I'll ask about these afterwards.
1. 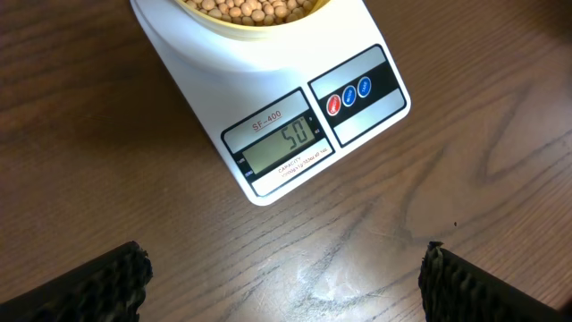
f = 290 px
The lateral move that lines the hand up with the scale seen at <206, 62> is 5.3 centimetres to the left.
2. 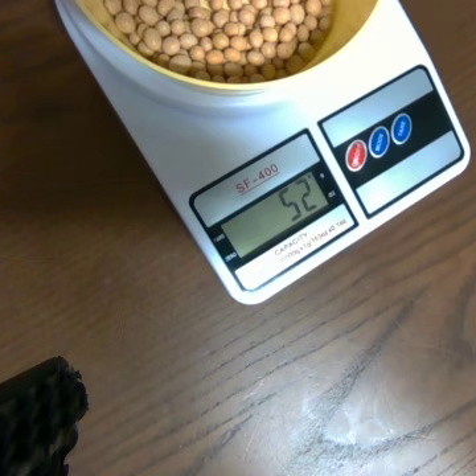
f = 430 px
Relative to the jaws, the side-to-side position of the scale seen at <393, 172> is 5.5 centimetres to the right.
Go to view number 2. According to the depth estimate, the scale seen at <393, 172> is 22.4 centimetres from the camera.
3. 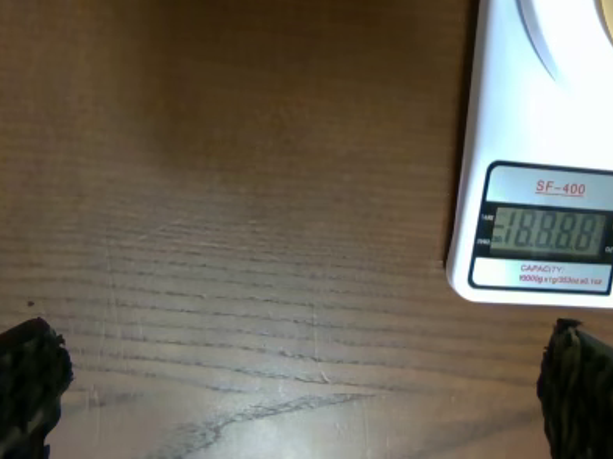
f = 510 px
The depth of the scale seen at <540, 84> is 20.4 centimetres.
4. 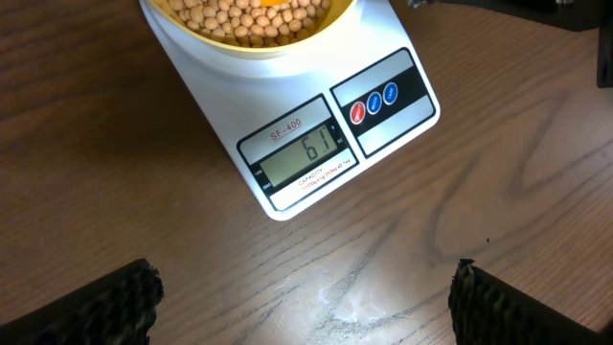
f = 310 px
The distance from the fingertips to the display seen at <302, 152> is 12.4 centimetres.
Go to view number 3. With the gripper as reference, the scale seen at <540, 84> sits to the right.
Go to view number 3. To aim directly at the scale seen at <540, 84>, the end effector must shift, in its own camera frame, up.
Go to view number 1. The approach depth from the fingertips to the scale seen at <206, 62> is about 12.7 centimetres.
